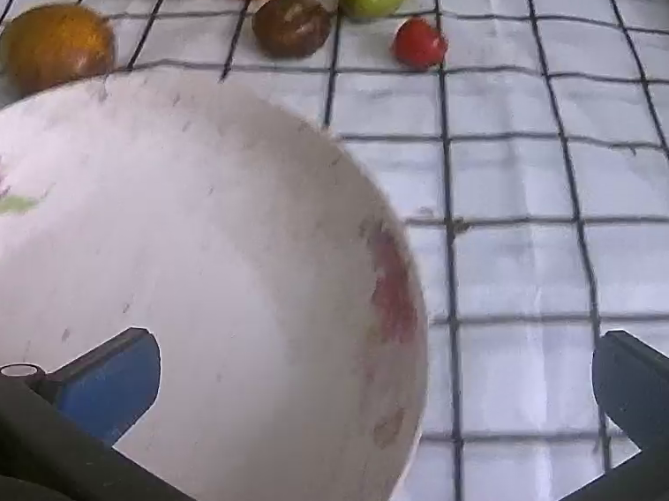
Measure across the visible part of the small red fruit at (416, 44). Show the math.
Actual span ~ 2.3 cm
Endpoints: (399, 29), (440, 64)
Apparent span = sqrt((440 - 399)**2 + (64 - 29)**2) = 54 px
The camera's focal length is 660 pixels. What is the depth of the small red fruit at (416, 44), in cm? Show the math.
Depth = focal length * actual span / apparent span = 660 * 2.3 / 54 = 28.1 cm
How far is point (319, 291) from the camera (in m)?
0.204
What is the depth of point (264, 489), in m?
0.167
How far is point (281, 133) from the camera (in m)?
0.223
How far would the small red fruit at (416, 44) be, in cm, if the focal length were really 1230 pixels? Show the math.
Depth = focal length * actual span / apparent span = 1230 * 2.3 / 54 = 52.4 cm
